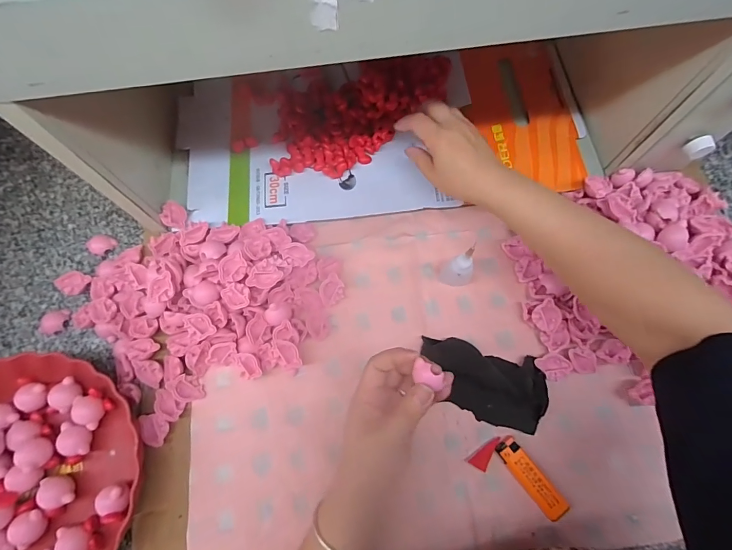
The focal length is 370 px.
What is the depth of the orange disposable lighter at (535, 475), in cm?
36.1
